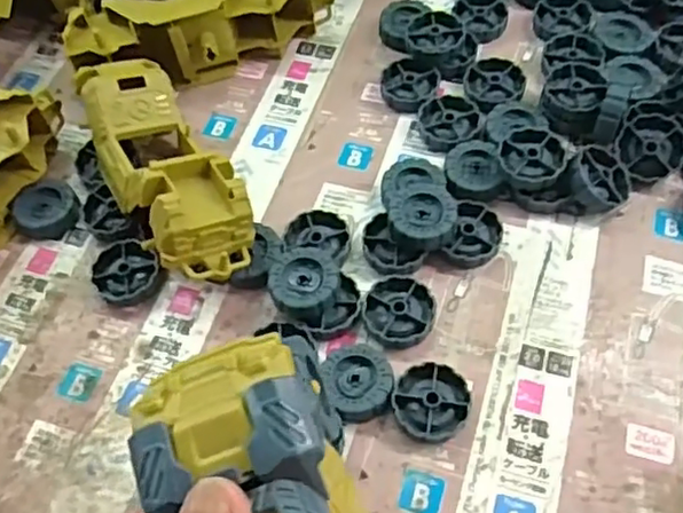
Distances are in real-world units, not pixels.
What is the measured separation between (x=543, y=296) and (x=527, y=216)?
0.05 m

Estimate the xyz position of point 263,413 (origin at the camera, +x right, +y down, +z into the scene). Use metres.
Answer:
(-0.023, 0.047, 0.217)

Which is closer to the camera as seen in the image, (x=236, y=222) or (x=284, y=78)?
(x=236, y=222)

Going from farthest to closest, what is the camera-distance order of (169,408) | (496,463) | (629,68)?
(629,68) > (496,463) > (169,408)

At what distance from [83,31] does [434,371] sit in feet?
1.03

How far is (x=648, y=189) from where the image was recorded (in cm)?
43.8

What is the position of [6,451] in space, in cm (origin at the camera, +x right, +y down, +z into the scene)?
(-17.4, 10.2, 37.7)

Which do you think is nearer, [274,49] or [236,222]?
[236,222]

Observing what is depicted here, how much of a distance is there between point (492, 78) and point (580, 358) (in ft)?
0.64

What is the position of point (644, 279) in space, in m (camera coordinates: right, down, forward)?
(0.171, 0.013, 0.408)

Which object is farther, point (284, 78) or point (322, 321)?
point (284, 78)

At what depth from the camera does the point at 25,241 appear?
44.6 centimetres

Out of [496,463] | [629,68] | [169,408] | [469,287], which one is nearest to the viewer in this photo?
[169,408]

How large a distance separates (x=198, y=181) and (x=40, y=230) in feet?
0.38

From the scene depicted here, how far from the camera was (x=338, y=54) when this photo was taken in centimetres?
51.2

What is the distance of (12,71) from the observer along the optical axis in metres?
0.52

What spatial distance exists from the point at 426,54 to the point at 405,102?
0.120ft

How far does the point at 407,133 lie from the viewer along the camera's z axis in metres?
0.47

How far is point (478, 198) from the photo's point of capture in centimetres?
43.0

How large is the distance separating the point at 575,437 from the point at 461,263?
0.11 metres

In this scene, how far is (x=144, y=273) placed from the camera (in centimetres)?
41.7

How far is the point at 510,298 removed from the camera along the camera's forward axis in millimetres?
403

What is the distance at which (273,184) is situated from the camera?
456 mm
